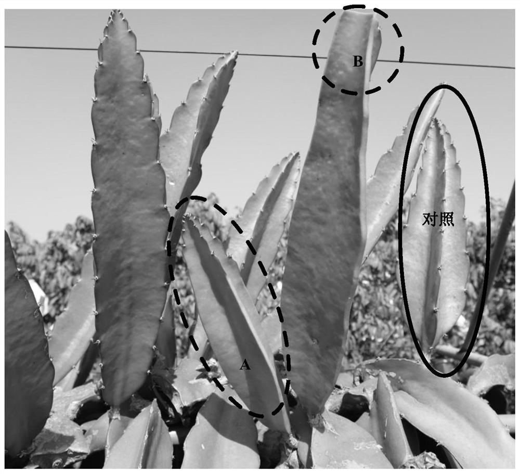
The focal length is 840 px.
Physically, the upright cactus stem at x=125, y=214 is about 14 inches in length.
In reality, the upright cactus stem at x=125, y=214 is 3 inches wide.
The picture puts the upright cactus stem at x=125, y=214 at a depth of 31 inches.
